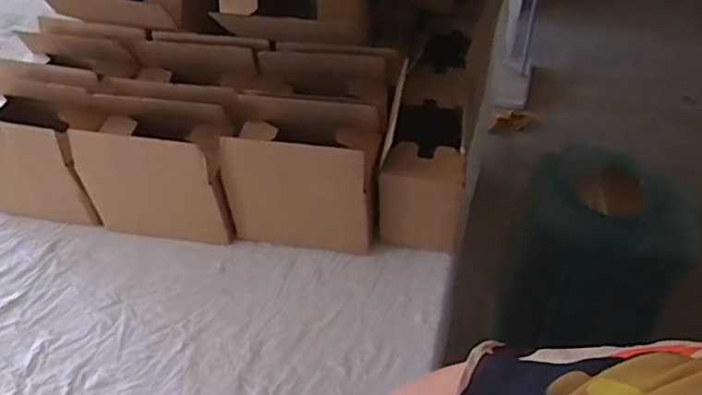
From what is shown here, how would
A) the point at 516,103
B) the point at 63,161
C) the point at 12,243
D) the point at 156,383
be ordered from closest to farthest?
1. the point at 156,383
2. the point at 63,161
3. the point at 12,243
4. the point at 516,103

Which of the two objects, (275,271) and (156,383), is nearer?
(156,383)

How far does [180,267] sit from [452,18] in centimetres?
69.2

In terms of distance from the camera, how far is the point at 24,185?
102.0cm

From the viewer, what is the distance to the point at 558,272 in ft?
4.32

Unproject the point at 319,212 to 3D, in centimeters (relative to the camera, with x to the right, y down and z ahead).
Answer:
(-5.0, 2.4, 96.8)

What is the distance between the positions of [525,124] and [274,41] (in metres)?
1.26

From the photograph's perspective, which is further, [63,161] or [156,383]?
[63,161]

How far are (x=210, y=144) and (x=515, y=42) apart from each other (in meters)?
1.75

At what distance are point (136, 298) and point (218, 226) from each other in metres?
0.17

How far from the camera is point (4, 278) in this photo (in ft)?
3.33

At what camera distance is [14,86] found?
104.8 cm

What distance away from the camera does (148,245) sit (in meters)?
1.05

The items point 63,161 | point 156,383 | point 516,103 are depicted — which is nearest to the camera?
point 156,383

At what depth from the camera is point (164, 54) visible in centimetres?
112.6

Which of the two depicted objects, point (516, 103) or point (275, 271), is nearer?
point (275, 271)

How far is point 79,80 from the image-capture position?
1026 millimetres

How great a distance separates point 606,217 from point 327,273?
1.973 ft

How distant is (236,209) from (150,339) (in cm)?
23.8

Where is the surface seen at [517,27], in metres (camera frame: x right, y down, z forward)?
(0.648, -0.663, 2.395)

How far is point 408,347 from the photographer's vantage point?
891 millimetres

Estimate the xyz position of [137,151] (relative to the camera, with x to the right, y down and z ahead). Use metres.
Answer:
(-0.328, -0.070, 0.945)

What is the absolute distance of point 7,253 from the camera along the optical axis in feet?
3.47
